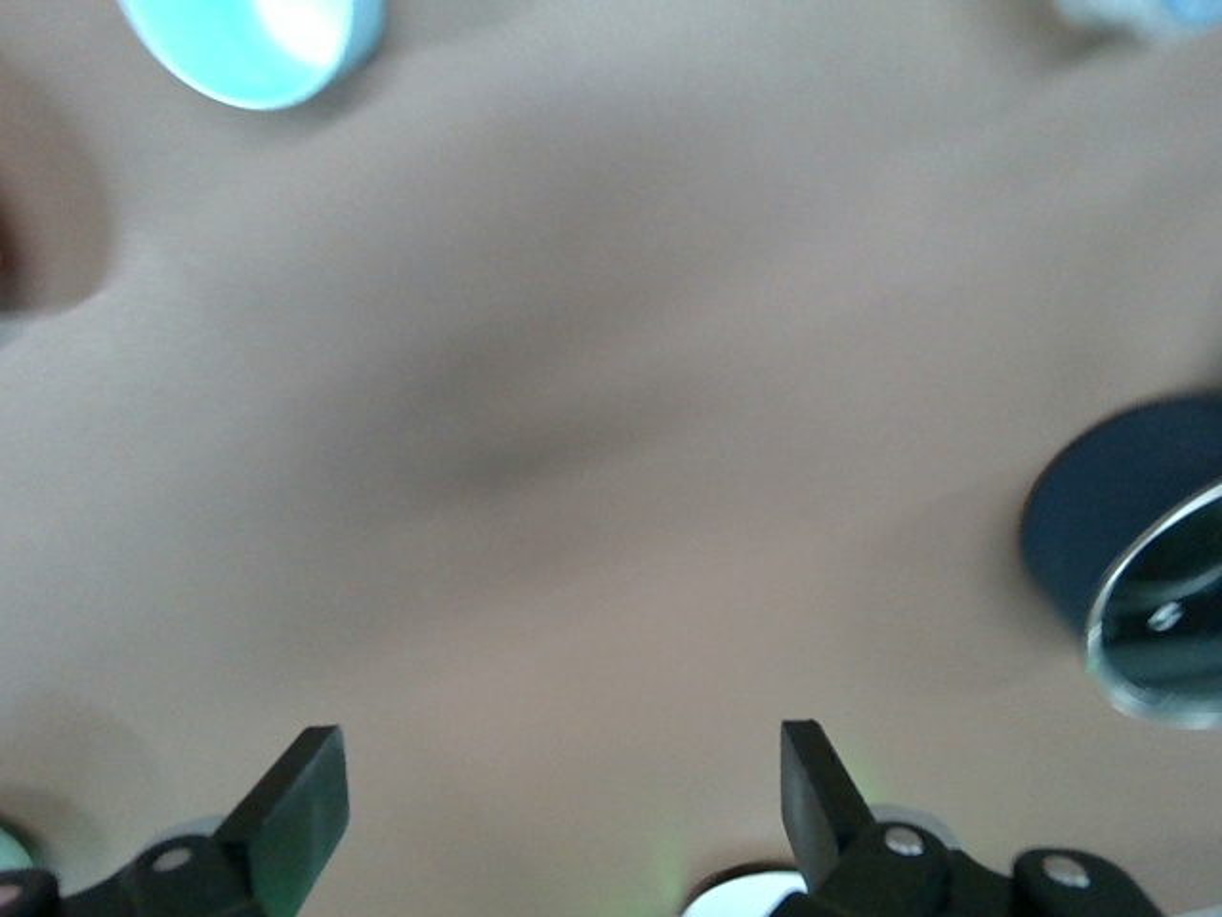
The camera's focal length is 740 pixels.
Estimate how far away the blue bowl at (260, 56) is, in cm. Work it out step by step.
True span: about 8.0 cm
Edges: (153, 55), (369, 55)
Apparent span = 369 - 153 = 216 px
Depth = focal length * true span / apparent span = 740 * 8.0 / 216 = 27.4 cm
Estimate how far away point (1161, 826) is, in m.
0.581
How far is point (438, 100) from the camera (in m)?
0.325
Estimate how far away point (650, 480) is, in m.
0.422
